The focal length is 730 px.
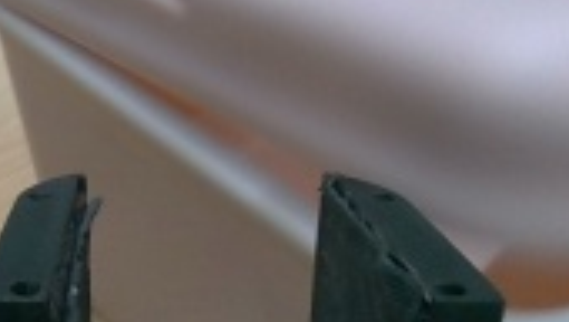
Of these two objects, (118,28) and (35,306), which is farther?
(118,28)

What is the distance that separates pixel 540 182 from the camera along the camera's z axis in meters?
0.127

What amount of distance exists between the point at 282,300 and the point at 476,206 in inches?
2.81

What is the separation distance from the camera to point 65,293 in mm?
79

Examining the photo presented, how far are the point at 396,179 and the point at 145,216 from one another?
89mm

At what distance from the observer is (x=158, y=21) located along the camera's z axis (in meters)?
0.147

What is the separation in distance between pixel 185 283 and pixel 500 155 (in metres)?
0.095

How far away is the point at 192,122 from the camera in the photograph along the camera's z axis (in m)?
0.157

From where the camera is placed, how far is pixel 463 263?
0.273 ft

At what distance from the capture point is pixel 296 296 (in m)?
0.164

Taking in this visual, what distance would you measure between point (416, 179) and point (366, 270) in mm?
27

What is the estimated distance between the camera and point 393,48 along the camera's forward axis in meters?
0.126

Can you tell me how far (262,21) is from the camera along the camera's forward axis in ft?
0.415

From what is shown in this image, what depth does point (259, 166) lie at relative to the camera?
0.149 metres

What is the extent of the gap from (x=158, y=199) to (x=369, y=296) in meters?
0.099

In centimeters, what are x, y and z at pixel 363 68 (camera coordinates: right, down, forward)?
(1.2, -1.5, 12.8)

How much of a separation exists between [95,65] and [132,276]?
72mm

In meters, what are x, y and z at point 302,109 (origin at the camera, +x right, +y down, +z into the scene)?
(0.002, -0.008, 0.122)

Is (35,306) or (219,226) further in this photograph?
(219,226)

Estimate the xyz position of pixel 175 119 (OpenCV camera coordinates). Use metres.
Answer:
(-0.024, -0.009, 0.159)
